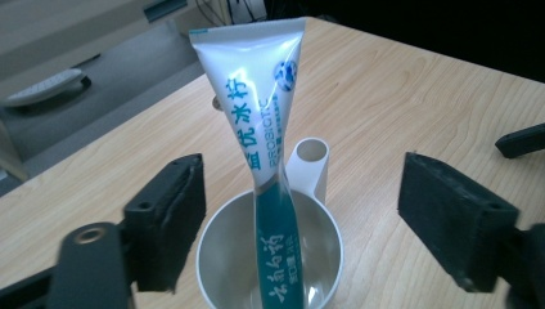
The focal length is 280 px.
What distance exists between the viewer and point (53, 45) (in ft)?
3.465

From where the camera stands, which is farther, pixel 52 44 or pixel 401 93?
pixel 52 44

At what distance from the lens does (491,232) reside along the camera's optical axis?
0.064m

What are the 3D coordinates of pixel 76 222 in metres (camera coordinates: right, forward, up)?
(-0.203, 0.286, -0.070)

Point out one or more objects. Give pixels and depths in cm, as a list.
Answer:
- toothpaste tube (257, 116): 11.2 cm
- white cup (321, 252): 17.0 cm

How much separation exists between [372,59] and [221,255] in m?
0.356

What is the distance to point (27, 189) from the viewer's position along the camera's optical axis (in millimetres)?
324

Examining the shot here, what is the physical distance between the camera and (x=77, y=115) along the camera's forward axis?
146.3 centimetres

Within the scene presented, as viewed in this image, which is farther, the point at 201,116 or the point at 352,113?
the point at 201,116

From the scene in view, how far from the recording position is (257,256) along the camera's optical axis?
14.8 cm

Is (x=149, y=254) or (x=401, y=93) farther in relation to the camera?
(x=401, y=93)

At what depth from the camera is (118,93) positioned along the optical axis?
154.9 cm

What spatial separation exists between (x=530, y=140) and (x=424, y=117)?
9.4 cm

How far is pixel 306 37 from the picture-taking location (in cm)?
46.8

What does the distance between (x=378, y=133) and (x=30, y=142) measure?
5.537ft

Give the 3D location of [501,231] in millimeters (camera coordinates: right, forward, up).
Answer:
(53, 64, -18)

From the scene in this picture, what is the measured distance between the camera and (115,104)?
1481 mm

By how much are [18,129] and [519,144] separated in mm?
1972
